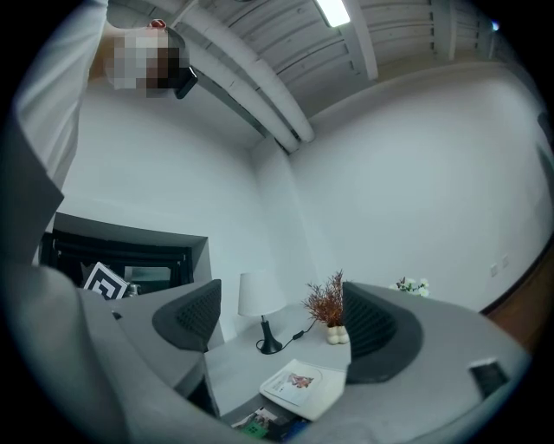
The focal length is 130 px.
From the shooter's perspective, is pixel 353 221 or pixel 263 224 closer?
pixel 353 221

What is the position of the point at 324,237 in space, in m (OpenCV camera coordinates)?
(0.418, 0.160, 1.151)

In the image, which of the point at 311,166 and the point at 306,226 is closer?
the point at 306,226

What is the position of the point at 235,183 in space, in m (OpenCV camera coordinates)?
(-0.400, -0.334, 1.139)

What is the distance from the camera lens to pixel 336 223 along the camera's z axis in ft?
3.633

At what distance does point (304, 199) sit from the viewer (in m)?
1.313

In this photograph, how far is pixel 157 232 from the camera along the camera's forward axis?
0.508 metres

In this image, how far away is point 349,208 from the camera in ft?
3.472

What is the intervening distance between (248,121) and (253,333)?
189.6 centimetres

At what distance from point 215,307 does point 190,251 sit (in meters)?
0.959

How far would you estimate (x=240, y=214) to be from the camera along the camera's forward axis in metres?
1.038

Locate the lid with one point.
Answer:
(303, 388)

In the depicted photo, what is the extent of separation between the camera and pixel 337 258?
3.467 ft

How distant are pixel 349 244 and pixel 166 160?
4.894ft

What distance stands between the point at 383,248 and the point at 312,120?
5.031ft

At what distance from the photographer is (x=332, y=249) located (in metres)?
1.091

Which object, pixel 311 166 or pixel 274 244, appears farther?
pixel 311 166

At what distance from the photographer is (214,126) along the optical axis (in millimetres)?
1168
